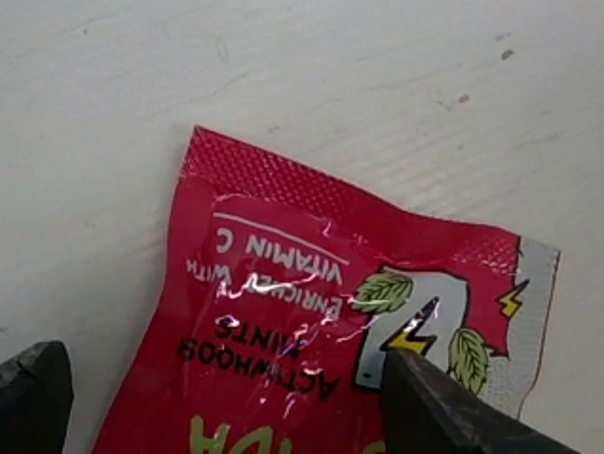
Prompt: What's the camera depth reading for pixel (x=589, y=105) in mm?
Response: 177

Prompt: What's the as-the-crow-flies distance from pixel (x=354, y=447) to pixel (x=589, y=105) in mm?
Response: 95

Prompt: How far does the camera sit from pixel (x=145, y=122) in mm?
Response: 158

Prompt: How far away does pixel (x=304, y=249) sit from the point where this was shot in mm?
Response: 150

